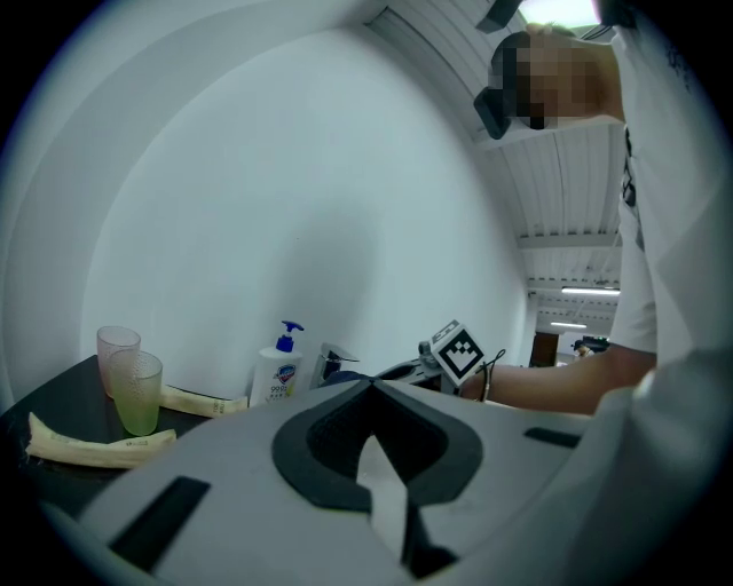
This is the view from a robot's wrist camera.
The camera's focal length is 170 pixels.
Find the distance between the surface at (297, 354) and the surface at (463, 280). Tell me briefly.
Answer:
It's about 88.6 centimetres.
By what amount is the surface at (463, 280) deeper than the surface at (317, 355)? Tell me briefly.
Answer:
It's 46.7 centimetres deeper.
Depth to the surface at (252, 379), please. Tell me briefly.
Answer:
31.3 centimetres or so.
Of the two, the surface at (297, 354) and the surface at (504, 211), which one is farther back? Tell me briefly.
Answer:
That would be the surface at (504, 211).
